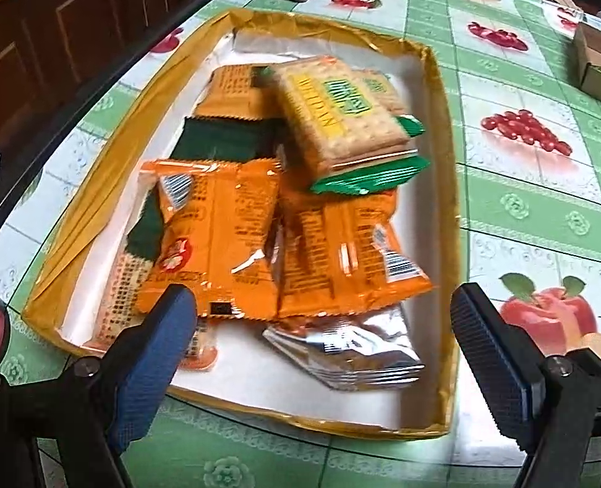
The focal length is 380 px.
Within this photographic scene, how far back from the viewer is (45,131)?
24.2cm

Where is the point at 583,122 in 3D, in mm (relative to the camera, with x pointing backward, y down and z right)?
(-298, -115, 291)

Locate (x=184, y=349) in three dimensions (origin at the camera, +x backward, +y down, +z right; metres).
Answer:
(-0.106, 0.032, -0.034)

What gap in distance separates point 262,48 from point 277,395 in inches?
10.94

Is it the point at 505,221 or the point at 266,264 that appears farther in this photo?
the point at 505,221

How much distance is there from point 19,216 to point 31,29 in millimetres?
923

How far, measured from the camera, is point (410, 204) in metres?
0.228

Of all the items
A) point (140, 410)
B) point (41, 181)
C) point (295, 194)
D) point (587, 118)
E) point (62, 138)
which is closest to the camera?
point (140, 410)

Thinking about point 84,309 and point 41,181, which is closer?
point 84,309

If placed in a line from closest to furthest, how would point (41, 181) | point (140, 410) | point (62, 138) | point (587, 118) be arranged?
point (140, 410), point (41, 181), point (62, 138), point (587, 118)

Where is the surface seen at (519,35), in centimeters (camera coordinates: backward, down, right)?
(-40.7, -28.1, 30.6)

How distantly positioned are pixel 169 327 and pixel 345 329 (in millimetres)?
84

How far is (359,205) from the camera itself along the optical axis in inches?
6.60

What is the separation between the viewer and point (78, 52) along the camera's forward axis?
95.1 centimetres

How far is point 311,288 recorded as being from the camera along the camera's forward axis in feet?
0.519

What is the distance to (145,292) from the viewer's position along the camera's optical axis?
0.497 feet

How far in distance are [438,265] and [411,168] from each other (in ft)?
0.185

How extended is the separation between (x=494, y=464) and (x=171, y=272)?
0.576 ft

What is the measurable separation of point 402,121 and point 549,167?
149mm

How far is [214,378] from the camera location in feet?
0.549

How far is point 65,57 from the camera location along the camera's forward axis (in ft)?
2.959

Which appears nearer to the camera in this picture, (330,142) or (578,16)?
(330,142)

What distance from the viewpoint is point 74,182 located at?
0.744ft
